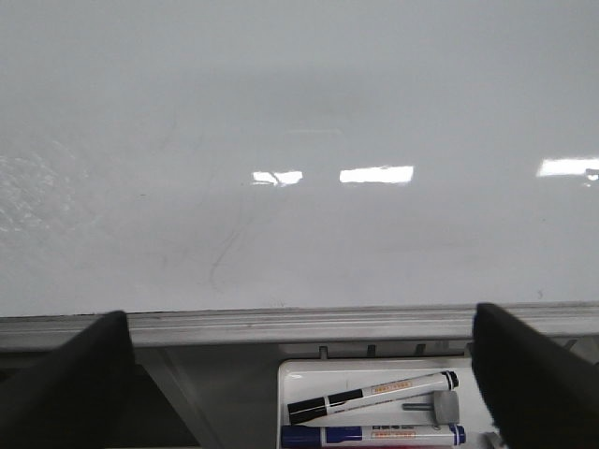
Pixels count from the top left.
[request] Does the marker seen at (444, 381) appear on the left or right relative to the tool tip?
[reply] Right
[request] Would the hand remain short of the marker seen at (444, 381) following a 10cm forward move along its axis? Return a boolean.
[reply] True
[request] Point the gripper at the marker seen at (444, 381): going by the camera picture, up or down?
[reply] Down
